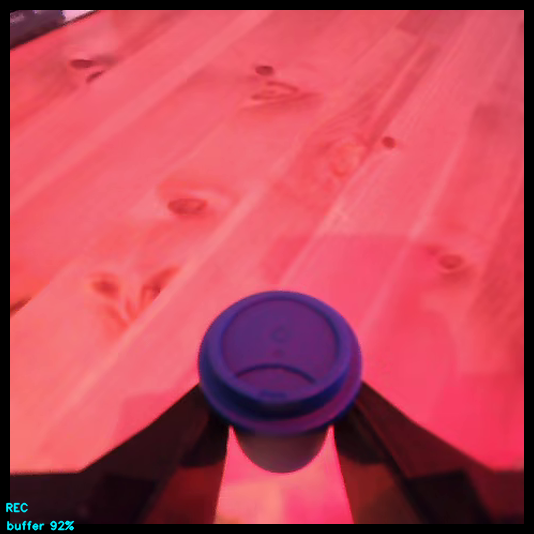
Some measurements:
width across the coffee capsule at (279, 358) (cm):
3.5
